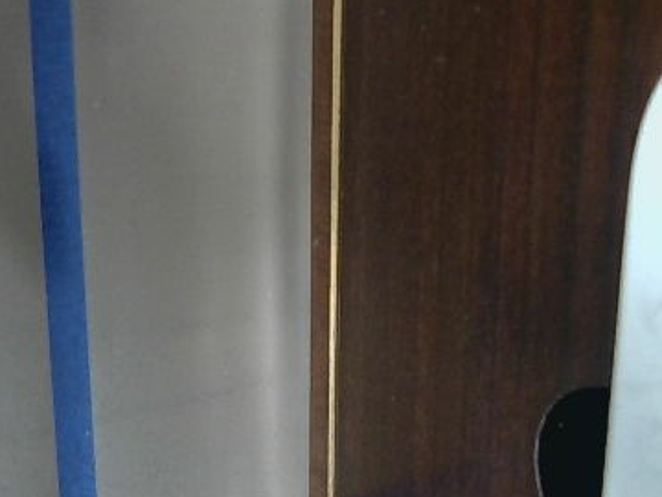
<question>How far off is the spot at (289,227) from whoever took this picture in mm? Use a full sentence.</question>
<answer>From the viewpoint of this photo, the spot at (289,227) is 251mm away.</answer>
<question>What distance separates the spot at (427,485) from the camera in mm? Use a full sentence.</question>
<answer>The spot at (427,485) is at a depth of 216mm.</answer>
<question>Order the spot at (519,23) and the spot at (210,85) by distance to the camera: which is closest? Use a full sentence.</question>
<answer>Of the spot at (519,23) and the spot at (210,85), nearest the camera position is the spot at (519,23).</answer>
<question>What distance separates the spot at (210,85) from the spot at (56,391) in mm? Use a full sentence.</question>
<answer>The spot at (210,85) and the spot at (56,391) are 91mm apart.</answer>
<question>Tell me the distance between the camera and the spot at (353,451). Give it in mm. Use a full sentence.</question>
<answer>The distance from the camera to the spot at (353,451) is 245mm.</answer>
